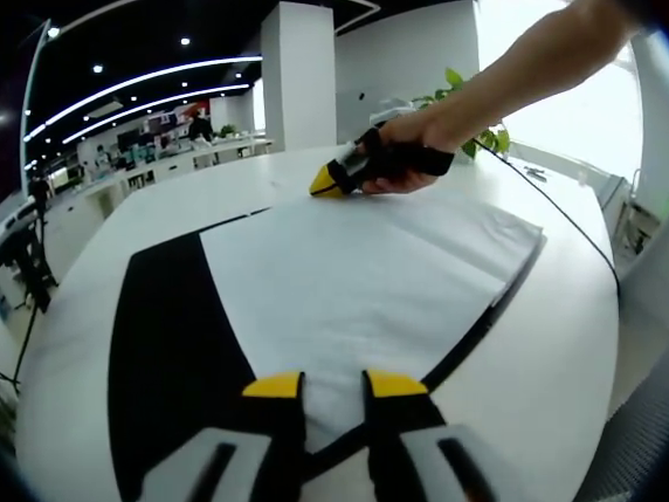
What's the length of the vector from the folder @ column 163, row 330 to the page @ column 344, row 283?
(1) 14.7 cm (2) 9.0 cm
1
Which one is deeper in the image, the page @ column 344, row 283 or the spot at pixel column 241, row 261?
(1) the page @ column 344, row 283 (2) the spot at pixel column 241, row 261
2
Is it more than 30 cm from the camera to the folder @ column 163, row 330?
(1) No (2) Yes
1
